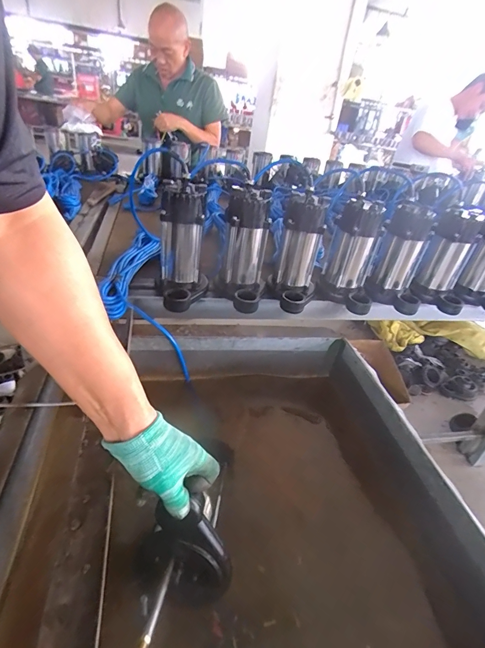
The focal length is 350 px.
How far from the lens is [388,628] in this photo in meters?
0.451

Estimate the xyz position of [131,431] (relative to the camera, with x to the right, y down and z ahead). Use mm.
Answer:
(-116, 111, 359)

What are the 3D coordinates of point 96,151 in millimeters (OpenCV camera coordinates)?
(-610, -717, 1444)

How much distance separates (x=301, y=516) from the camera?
0.539 meters

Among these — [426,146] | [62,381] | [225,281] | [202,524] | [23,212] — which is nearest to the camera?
[23,212]

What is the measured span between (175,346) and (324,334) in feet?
1.003

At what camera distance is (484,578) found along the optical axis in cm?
41.3

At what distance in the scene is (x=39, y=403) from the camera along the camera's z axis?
48.1cm

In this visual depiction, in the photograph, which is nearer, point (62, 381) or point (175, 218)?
point (62, 381)

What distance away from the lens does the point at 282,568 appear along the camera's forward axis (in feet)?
1.652

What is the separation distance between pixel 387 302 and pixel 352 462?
40.1 centimetres

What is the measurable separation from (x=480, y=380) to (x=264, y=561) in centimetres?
180.0

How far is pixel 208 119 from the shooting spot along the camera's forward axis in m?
1.607

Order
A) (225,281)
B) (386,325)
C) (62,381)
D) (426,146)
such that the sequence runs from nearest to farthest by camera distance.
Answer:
(62,381) < (225,281) < (426,146) < (386,325)

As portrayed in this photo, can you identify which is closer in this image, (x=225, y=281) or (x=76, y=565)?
(x=76, y=565)

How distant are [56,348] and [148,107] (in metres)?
1.578

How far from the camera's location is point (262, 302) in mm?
837

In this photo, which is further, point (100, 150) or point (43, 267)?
point (100, 150)

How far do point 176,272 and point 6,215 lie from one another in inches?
17.42

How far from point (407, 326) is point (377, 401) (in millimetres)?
1646

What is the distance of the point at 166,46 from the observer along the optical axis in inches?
56.19

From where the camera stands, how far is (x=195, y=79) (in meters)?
1.547

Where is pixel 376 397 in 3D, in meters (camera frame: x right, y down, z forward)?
(0.234, 0.128, 0.605)
